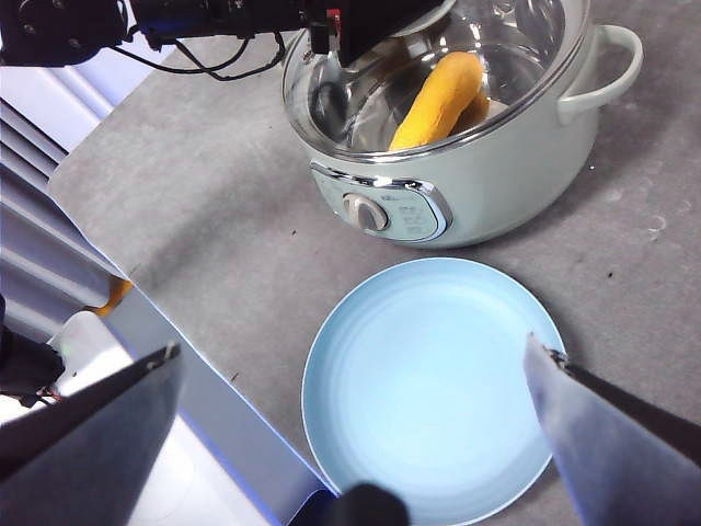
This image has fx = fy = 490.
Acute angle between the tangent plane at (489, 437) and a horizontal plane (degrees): 1°
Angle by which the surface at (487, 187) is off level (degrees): 85°
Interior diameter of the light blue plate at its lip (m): 0.18 m
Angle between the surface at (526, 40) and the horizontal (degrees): 83°
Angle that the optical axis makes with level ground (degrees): 52°
